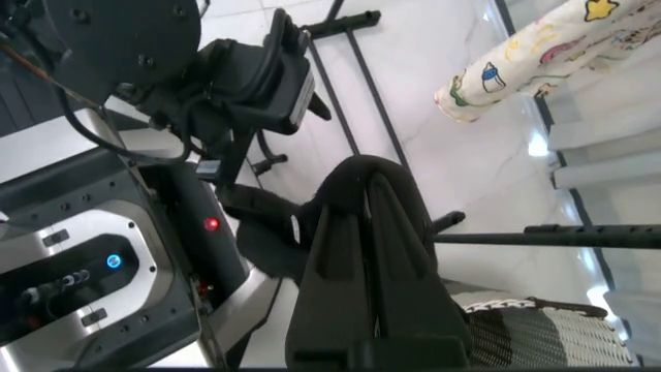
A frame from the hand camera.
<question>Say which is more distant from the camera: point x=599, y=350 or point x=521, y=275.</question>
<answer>Point x=521, y=275 lies farther out.</answer>
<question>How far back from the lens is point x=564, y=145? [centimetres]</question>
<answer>Point x=564, y=145 sits about 120 cm away.</answer>
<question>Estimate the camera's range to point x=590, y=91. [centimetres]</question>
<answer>It's 115 cm away.</answer>
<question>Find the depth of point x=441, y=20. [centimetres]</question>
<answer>Approximately 121 cm.</answer>
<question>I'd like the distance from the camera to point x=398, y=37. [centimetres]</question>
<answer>I'd estimate 115 cm.</answer>
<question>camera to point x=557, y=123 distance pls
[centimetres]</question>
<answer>Point x=557, y=123 sits about 124 cm away.</answer>
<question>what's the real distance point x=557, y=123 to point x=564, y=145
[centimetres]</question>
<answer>The distance is about 10 cm.</answer>
